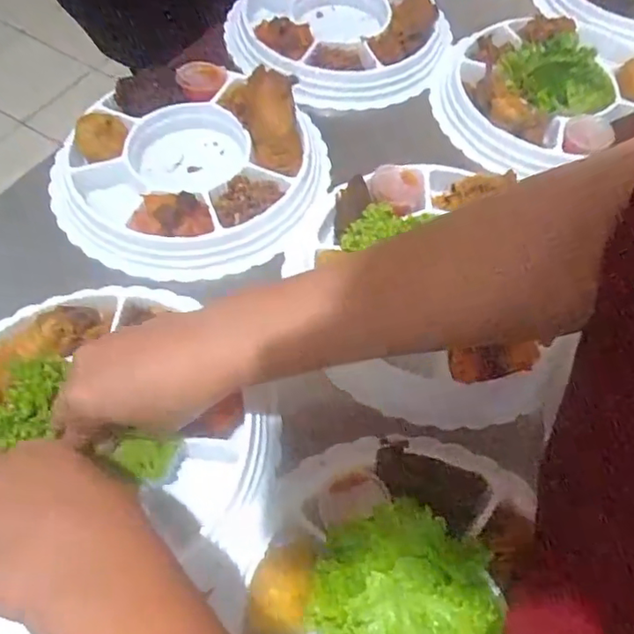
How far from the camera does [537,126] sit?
1.726ft

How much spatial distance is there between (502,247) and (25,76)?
5.423 feet

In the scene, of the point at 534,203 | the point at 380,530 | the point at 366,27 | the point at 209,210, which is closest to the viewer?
the point at 534,203

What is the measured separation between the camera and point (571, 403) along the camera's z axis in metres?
0.323

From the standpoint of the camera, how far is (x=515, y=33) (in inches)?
23.25

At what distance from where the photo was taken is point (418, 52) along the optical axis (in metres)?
0.569

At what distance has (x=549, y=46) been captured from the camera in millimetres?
568

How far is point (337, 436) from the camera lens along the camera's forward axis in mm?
384

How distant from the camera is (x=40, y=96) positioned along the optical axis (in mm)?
1591

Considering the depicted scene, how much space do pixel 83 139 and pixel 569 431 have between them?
0.420 metres

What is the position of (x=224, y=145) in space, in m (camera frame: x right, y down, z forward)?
(-0.082, -0.153, 0.516)

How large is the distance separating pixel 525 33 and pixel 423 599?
0.541 metres

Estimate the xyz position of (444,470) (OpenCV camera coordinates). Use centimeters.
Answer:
(7.7, 9.3, 34.7)

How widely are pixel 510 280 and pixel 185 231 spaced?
25.4 cm

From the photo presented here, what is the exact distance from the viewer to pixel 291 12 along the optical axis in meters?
0.635

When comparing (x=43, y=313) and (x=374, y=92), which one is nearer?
(x=43, y=313)

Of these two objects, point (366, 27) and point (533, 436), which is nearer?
point (533, 436)

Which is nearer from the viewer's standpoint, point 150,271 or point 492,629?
point 492,629

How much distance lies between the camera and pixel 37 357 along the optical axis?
0.365 metres

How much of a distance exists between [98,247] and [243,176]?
0.127 meters

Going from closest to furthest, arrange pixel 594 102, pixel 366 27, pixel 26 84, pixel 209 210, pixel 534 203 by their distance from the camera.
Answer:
pixel 534 203, pixel 209 210, pixel 594 102, pixel 366 27, pixel 26 84

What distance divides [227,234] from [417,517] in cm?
24.5

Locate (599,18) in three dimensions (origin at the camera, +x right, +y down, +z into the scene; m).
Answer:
(0.294, -0.311, 0.600)
